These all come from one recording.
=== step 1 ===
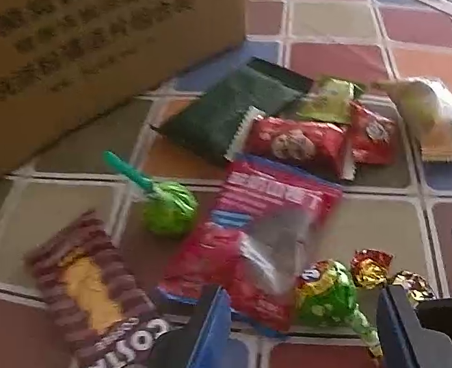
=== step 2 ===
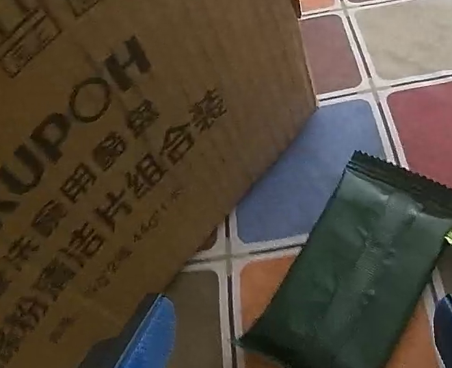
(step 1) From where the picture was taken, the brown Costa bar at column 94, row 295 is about 171 millimeters away.
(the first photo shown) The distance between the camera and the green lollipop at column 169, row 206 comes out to 182 millimeters.
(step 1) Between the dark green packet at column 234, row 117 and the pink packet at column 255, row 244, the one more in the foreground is the pink packet.
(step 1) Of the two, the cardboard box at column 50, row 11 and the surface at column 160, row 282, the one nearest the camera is the surface at column 160, row 282.
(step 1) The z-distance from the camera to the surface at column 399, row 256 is 173 millimeters.
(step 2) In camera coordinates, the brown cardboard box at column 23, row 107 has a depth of 93 millimeters.
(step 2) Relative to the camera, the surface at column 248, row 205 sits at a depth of 180 millimeters.
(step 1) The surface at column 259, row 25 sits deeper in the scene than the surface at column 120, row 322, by 161 millimeters.
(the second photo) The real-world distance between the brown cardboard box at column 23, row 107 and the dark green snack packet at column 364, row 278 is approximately 116 millimeters.
